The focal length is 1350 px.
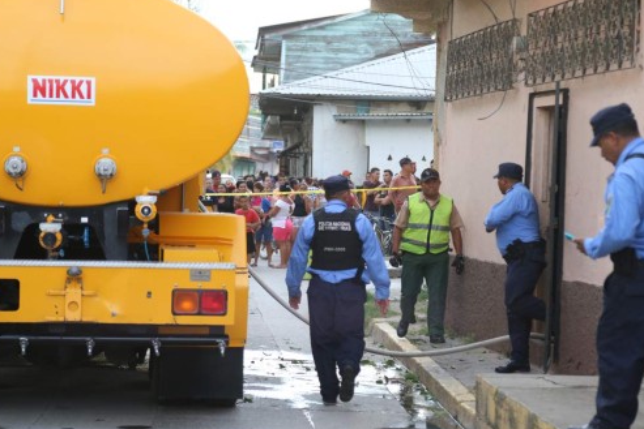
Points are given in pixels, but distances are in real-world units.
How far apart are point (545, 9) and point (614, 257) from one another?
17.4ft

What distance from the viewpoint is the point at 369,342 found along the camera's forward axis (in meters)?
15.3

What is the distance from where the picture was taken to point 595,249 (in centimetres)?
671

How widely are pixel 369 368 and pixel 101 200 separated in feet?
15.5

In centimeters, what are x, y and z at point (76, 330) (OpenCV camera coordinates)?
(-158, 75, 872)

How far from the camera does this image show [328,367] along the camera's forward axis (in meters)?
10.3

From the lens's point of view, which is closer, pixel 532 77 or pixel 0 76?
pixel 0 76

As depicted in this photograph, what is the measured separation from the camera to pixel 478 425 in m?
9.23

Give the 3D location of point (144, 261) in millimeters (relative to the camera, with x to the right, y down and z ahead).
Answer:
(-1198, 317, 9109)

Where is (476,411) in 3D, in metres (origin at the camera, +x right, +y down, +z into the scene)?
(1.07, 1.37, 9.40)

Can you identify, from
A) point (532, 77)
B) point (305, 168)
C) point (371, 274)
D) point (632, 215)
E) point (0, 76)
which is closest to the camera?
point (632, 215)

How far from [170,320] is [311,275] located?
198cm

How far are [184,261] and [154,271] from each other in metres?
0.36

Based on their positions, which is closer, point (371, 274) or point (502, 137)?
point (371, 274)

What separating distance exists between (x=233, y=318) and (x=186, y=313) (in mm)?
313

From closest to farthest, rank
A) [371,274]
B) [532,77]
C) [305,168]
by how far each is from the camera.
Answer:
[371,274], [532,77], [305,168]

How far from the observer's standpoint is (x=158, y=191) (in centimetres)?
891

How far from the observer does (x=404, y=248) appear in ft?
45.0

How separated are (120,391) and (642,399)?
4.23 m

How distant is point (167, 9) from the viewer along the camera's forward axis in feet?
29.1

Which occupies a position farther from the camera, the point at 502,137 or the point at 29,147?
the point at 502,137

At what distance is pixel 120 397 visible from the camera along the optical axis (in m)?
10.4

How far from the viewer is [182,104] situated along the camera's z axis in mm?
8807
